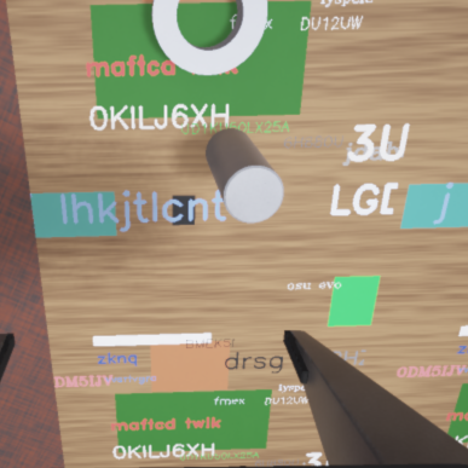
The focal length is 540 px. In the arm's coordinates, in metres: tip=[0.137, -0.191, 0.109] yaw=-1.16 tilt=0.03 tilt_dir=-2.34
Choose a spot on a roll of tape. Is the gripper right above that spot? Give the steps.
Roll of tape: pixel (226, 48)
Going straight down, the gripper lands at: (145, 195)
Gap right in the image ~ 0.040 m
Gap up in the image ~ 0.081 m
Image right, in the arm's axes = (cos(yaw), sin(yaw)) = (cos(-1.16), sin(-1.16)) = (0.399, -0.917)
Image up, in the arm's axes = (-sin(yaw), cos(yaw)) = (0.917, 0.399)
Move = gap right * image right + gap up * image up = 0.040 * (0.399, -0.917) + 0.081 * (0.917, 0.399) = (0.090, -0.004) m
New position = tip + move = (0.137, -0.191) + (0.090, -0.004) = (0.227, -0.195) m
Distance to move = sqrt(0.090**2 + (-0.004)**2) = 0.090 m
Lined up (within 0.02 m)? 0.090 >= 0.02, so no
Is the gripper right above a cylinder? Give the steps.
Cylinder: pixel (243, 177)
Going straight down, the gripper lands at: (145, 195)
Gap right in the image ~ 0.042 m
Gap up in the image ~ 0.034 m
Image right, in the arm's axes = (cos(yaw), sin(yaw)) = (cos(-1.16), sin(-1.16)) = (0.399, -0.917)
Image up, in the arm's axes = (-sin(yaw), cos(yaw)) = (0.917, 0.399)
Move = gap right * image right + gap up * image up = 0.042 * (0.399, -0.917) + 0.034 * (0.917, 0.399) = (0.048, -0.025) m
New position = tip + move = (0.137, -0.191) + (0.048, -0.025) = (0.185, -0.216) m
Distance to move = sqrt(0.048**2 + (-0.025)**2) = 0.054 m
Lined up (within 0.02 m)? 0.054 >= 0.02, so no
